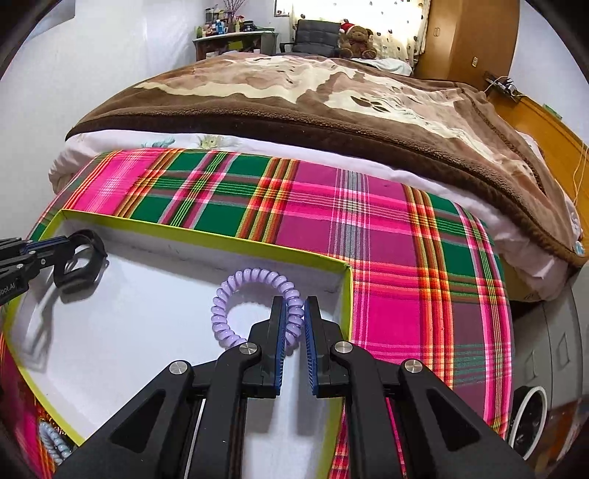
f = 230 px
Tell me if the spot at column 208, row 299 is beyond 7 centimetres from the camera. yep
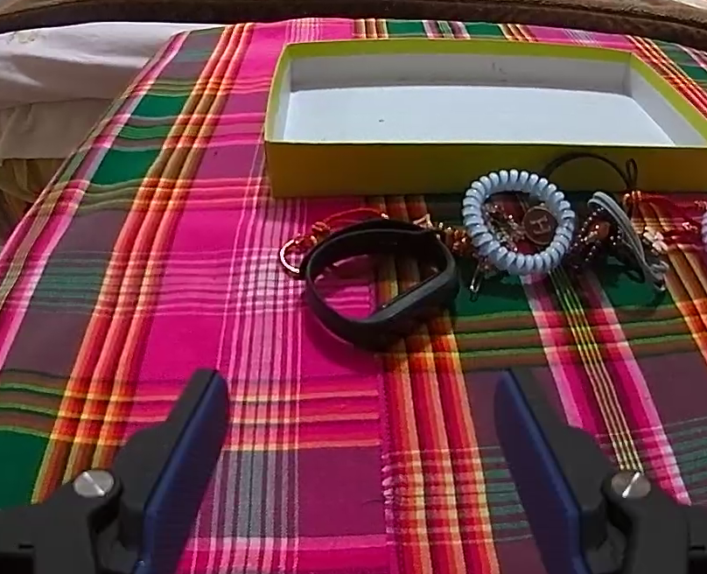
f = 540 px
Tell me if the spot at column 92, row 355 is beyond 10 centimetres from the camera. yep
